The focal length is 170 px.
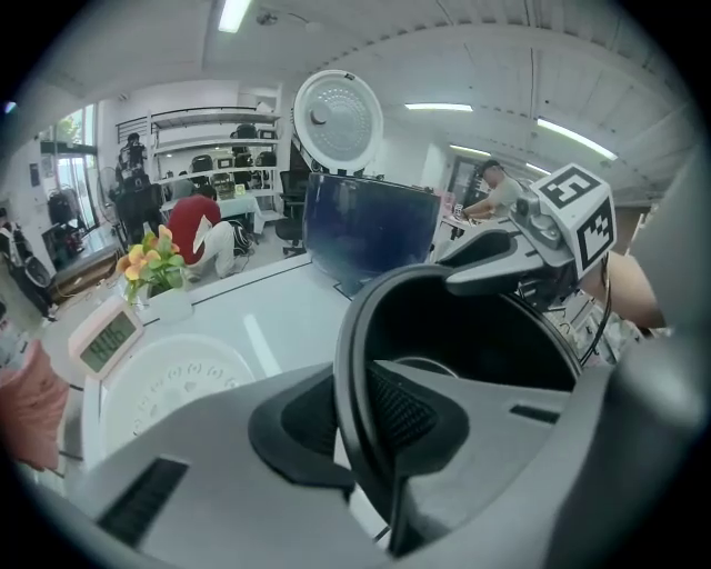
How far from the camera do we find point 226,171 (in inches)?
72.61

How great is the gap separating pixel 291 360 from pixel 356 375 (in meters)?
0.169

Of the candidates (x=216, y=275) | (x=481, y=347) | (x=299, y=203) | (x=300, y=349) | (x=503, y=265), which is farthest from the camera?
(x=216, y=275)

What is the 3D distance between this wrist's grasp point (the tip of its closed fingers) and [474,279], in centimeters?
12.3

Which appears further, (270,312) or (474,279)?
(270,312)

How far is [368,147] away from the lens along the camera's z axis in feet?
1.348

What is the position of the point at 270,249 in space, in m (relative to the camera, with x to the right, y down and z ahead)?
(-1.118, -0.427, 2.078)

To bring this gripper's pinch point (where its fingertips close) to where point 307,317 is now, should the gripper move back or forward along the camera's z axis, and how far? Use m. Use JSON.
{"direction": "forward", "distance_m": 0.181}

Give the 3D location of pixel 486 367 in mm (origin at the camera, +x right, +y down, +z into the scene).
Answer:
(156, 102, 155)

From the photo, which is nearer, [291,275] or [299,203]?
[291,275]

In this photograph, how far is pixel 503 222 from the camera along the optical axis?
156 millimetres

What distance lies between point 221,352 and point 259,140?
301.8cm

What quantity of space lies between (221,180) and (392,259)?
3.214 meters

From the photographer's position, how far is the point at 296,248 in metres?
1.894

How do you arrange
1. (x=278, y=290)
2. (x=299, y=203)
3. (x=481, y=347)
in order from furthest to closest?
(x=299, y=203), (x=278, y=290), (x=481, y=347)

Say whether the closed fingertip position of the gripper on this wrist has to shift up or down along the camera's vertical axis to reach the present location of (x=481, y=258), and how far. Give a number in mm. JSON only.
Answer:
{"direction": "up", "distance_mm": 82}

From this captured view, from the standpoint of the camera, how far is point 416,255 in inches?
12.39

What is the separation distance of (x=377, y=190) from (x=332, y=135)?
0.259 m

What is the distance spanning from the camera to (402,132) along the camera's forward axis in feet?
11.076

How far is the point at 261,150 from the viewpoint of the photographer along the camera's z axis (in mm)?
2181

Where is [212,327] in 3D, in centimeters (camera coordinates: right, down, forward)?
(-24.6, 8.0, 23.5)

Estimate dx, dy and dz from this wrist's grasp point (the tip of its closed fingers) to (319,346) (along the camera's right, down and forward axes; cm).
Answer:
(-6.3, 4.8, 14.0)

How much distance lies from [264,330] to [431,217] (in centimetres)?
36.1

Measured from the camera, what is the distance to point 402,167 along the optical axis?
385.3cm

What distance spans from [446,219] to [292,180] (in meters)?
1.991

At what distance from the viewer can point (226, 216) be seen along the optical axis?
165.3cm

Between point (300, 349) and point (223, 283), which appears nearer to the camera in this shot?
point (300, 349)
